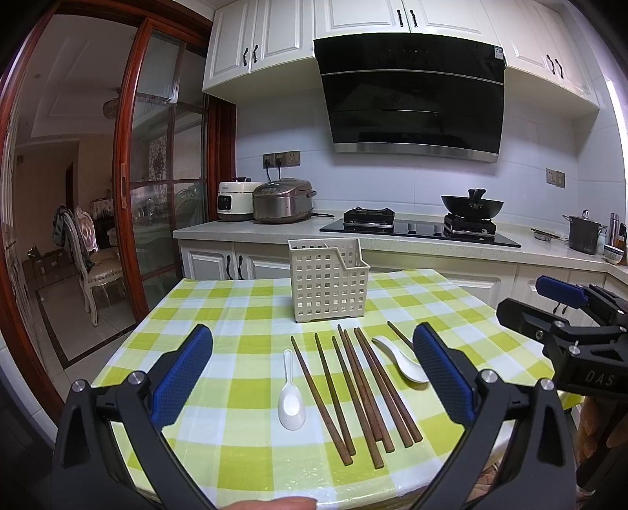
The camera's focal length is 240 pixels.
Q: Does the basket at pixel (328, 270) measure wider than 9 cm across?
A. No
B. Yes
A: B
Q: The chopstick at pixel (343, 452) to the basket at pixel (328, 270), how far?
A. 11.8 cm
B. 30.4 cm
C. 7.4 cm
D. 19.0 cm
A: B
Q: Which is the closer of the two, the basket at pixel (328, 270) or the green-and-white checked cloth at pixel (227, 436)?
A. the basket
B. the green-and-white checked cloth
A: B
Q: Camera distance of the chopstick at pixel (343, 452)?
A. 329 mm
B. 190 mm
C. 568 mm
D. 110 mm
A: B
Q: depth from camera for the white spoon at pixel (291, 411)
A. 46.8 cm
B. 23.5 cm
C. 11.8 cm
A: B
